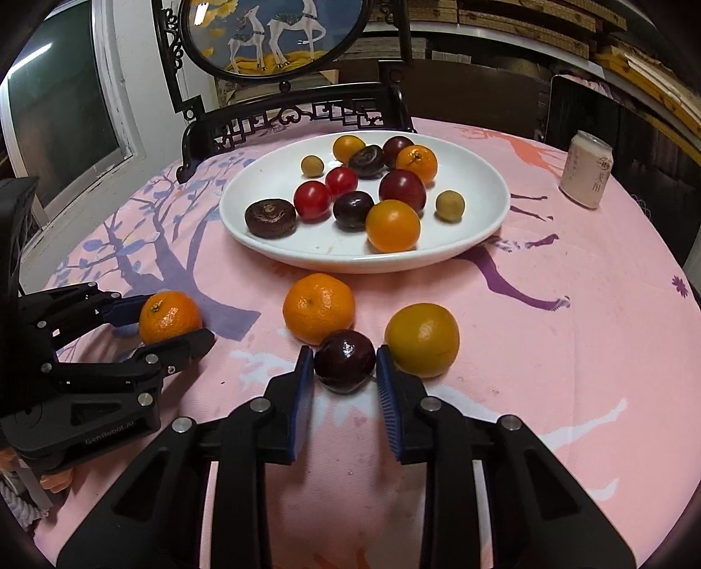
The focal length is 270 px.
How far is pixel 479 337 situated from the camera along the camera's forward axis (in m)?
0.141

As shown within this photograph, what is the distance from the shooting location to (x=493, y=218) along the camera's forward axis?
168mm

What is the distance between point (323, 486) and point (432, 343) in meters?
0.083

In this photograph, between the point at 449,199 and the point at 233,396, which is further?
the point at 449,199

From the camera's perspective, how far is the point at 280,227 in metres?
0.194

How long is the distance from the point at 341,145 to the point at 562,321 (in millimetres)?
275

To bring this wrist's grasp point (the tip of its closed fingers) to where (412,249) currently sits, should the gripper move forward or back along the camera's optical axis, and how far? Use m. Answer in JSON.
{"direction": "forward", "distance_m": 0.053}

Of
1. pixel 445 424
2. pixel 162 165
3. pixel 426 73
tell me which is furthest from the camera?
pixel 162 165

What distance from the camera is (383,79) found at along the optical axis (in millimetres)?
332

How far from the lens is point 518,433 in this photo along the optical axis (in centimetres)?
5.9

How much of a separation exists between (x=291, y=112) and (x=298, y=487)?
18.89 inches

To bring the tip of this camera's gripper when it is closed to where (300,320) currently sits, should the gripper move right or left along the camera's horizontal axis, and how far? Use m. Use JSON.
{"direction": "left", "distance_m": 0.024}

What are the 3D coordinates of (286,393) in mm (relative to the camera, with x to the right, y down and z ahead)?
(-21, 37, 86)

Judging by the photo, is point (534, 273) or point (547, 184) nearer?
point (534, 273)

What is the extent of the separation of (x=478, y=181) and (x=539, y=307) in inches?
5.44

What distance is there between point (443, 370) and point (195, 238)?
23.9 centimetres

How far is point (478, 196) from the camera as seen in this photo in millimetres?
213

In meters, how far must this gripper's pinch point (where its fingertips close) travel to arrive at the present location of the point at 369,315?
0.037

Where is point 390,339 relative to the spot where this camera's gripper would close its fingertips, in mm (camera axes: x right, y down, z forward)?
(20, -11, -3)

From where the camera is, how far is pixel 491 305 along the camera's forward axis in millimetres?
154

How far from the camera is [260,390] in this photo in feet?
0.431

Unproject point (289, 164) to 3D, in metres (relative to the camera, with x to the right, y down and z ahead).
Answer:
(-0.067, -0.143, 0.289)

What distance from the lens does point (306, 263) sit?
0.491 ft

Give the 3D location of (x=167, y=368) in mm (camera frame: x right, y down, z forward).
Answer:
(-93, 42, 112)

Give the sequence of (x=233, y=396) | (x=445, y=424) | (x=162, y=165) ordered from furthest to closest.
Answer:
1. (x=162, y=165)
2. (x=233, y=396)
3. (x=445, y=424)

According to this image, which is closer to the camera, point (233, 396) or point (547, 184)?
point (233, 396)

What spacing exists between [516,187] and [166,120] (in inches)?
56.54
